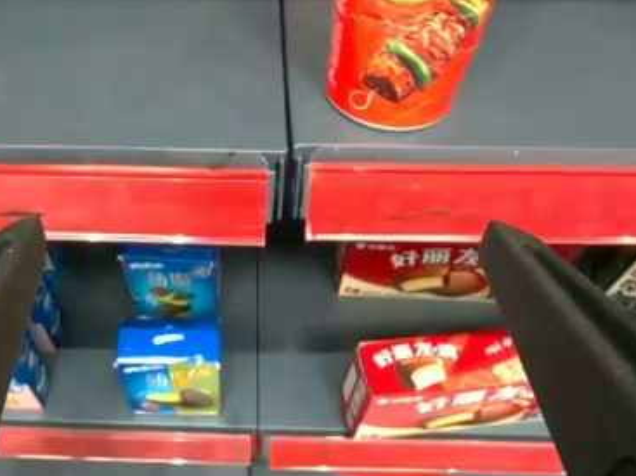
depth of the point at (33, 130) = 10.5 in
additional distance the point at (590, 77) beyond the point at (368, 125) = 1.9 in
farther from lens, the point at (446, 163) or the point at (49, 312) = the point at (49, 312)
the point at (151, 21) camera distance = 13.2 in
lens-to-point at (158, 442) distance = 23.4 in
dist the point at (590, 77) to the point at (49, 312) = 21.3 in
